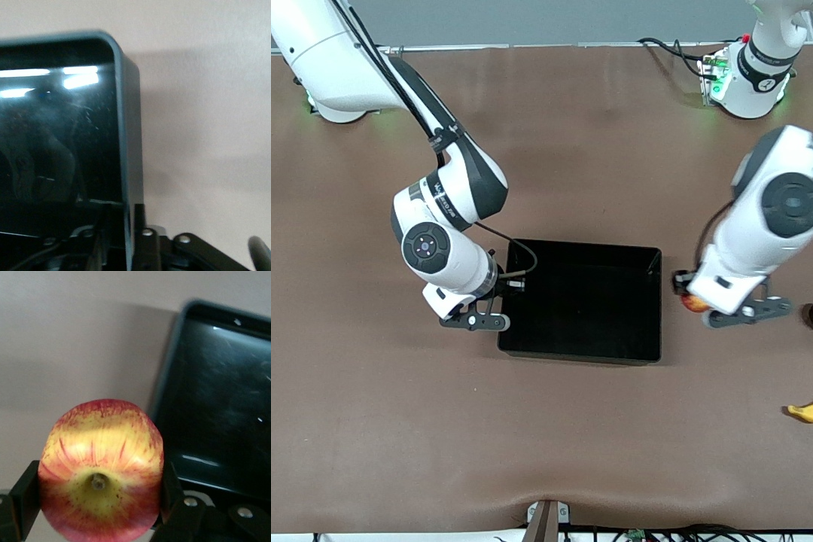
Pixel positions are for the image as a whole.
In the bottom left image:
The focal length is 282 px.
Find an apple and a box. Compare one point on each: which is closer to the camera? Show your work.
Apple: at (100, 472), depth ≈ 13.2 cm
Box: at (261, 410), depth ≈ 37.0 cm
Comparison: 13.2 < 37.0
Answer: apple
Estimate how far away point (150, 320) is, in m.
0.354
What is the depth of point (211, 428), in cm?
37.9
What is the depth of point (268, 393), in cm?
36.5
